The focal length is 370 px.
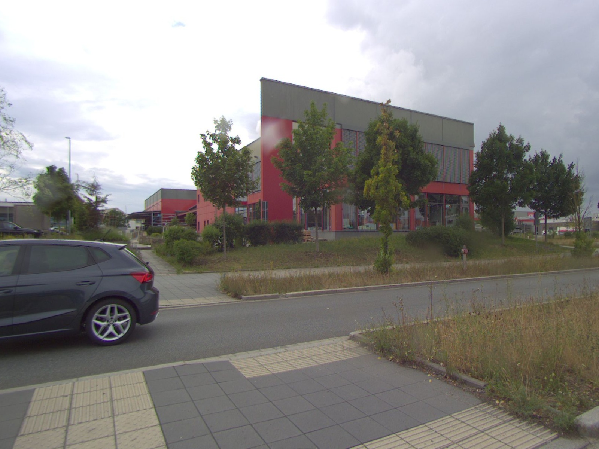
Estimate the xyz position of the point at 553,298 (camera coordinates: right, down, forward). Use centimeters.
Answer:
(502, 141, 720)

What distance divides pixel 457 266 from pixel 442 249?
8.65 meters

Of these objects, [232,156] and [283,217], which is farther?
[283,217]

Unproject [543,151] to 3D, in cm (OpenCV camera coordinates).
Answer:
(2205, -634, 3297)

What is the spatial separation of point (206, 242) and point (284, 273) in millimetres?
7571

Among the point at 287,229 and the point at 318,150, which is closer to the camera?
the point at 318,150

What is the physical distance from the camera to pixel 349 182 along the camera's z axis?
63.7ft

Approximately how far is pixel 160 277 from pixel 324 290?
18.3 ft

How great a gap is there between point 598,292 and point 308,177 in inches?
494

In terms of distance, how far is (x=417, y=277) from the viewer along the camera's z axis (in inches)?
490

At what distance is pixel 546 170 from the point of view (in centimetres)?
3174

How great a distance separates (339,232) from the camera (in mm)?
28870

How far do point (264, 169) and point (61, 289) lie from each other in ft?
72.8

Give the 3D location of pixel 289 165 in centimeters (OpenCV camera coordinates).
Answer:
(-47, -283, 1845)

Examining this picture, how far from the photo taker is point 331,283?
35.3 ft

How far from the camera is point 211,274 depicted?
1317 cm

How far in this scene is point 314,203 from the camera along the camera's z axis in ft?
64.6

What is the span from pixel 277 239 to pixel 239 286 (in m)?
15.6

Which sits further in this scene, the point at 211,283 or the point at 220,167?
the point at 220,167

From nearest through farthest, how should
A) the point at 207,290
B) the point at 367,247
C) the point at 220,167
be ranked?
the point at 207,290 < the point at 220,167 < the point at 367,247

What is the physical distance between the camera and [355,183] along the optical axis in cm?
2180

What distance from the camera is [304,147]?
1904 centimetres

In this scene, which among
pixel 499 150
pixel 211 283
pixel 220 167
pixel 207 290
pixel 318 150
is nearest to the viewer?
pixel 207 290
